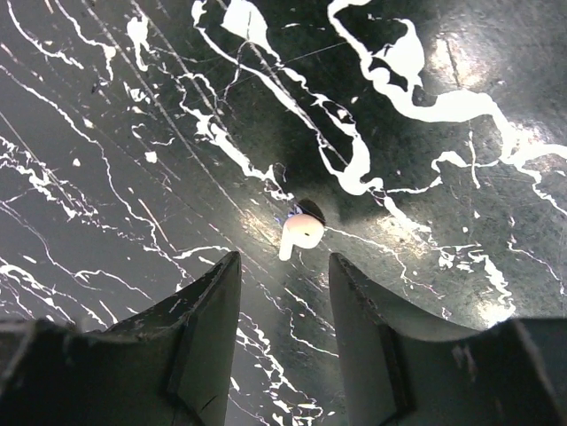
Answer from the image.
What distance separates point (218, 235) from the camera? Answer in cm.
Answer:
18.8
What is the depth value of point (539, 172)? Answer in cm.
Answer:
13.3
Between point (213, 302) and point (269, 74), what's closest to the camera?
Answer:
point (213, 302)
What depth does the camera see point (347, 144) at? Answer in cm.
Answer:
14.6
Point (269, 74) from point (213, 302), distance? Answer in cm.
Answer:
9.3
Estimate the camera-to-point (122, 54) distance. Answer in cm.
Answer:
15.2
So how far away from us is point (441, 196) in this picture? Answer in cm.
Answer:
14.7
